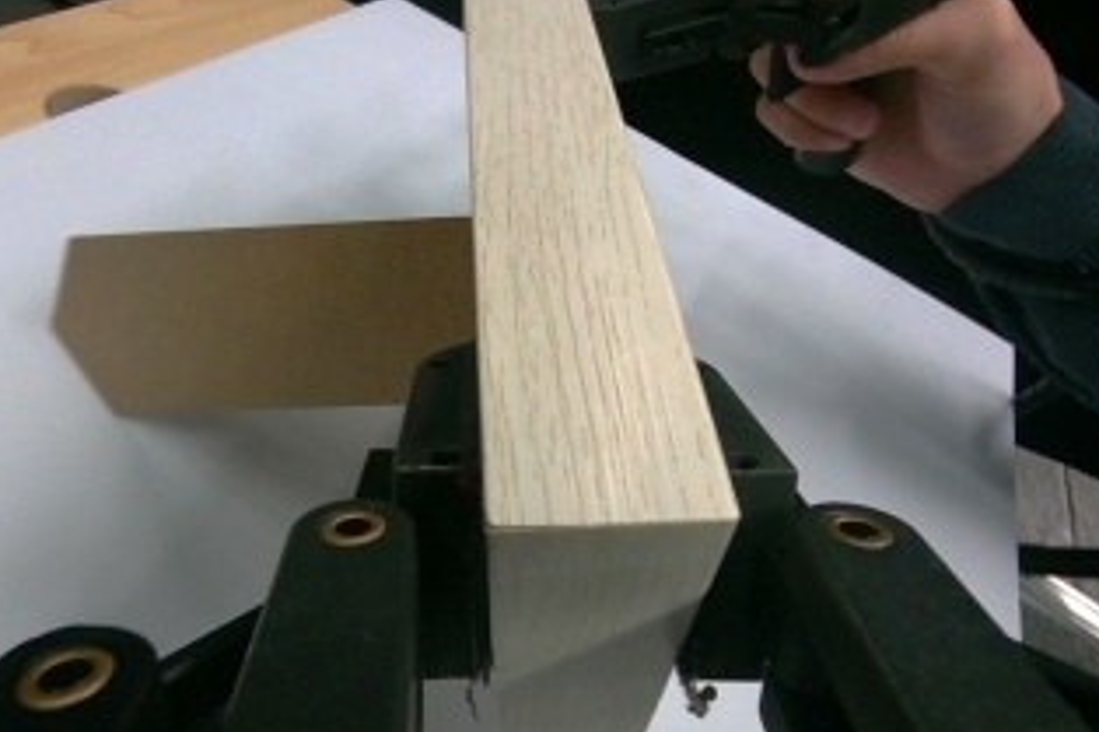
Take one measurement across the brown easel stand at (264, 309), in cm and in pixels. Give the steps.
Real size: about 5.7 cm
Opposite edges: (260, 230), (269, 408)
Size in the image = sqrt((269 - 260)^2 + (408 - 230)^2) = 178 px
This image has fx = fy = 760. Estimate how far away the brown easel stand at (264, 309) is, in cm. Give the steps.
Distance = focal length * real size / size in the image = 760 * 5.7 / 178 = 24.3 cm
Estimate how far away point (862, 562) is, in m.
0.069
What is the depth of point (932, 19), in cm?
23.4
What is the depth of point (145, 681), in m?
0.056
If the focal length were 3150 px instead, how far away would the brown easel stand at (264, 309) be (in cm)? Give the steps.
Distance = focal length * real size / size in the image = 3150 * 5.7 / 178 = 100.9 cm
